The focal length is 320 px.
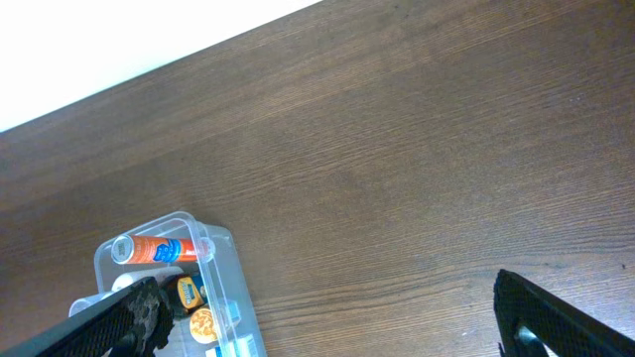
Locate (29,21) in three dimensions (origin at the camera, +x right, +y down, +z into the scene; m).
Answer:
(-0.354, -0.194, 0.396)

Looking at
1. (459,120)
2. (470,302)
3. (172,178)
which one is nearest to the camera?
(470,302)

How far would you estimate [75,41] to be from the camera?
1.428 ft

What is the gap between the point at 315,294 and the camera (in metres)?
0.39

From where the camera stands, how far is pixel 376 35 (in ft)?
1.42

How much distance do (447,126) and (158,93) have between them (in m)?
0.43

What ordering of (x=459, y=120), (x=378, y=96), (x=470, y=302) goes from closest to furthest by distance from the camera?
(x=470, y=302)
(x=459, y=120)
(x=378, y=96)

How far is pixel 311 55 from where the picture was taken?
451 millimetres

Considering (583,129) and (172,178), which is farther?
(172,178)

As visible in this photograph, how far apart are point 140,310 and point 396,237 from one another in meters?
0.33

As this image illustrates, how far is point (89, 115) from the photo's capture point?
0.53m

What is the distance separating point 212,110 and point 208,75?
5.8cm

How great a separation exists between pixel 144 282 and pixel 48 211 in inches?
22.70

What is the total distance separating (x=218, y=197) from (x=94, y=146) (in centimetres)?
24.7

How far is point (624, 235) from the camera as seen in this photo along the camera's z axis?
1.074 feet

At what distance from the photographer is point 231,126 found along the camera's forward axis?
46.1 centimetres

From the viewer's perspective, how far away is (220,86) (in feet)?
1.57

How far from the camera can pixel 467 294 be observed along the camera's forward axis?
1.155ft

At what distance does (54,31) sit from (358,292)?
0.51m

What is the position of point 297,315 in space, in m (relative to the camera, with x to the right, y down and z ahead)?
(-0.022, 0.169, 0.392)

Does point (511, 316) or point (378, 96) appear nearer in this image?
point (511, 316)

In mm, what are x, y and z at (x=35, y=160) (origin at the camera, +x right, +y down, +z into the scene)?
(-476, -30, 542)

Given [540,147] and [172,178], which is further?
[172,178]
